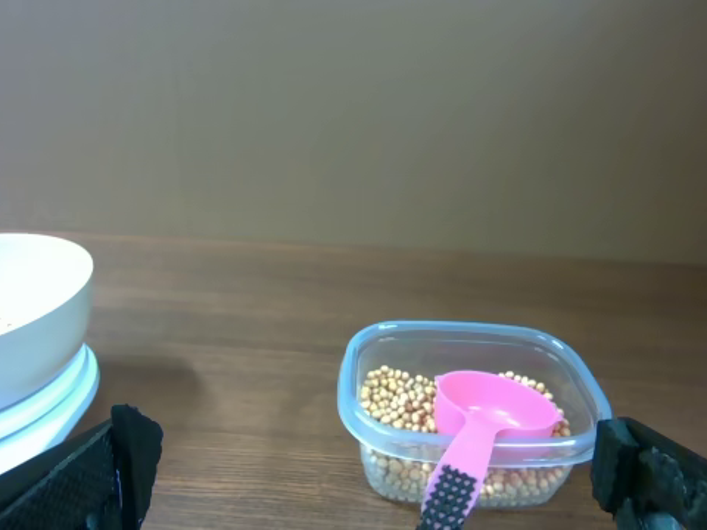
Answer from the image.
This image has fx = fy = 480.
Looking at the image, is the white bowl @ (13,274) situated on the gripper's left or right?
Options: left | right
left
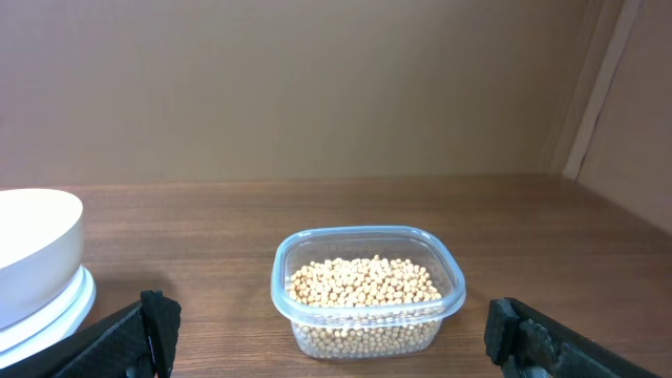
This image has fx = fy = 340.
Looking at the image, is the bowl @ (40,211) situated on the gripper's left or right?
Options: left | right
left
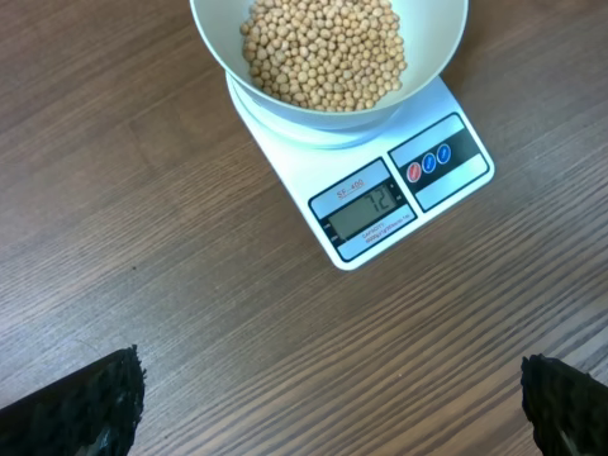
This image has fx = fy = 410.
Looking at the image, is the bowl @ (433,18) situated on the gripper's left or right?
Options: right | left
right
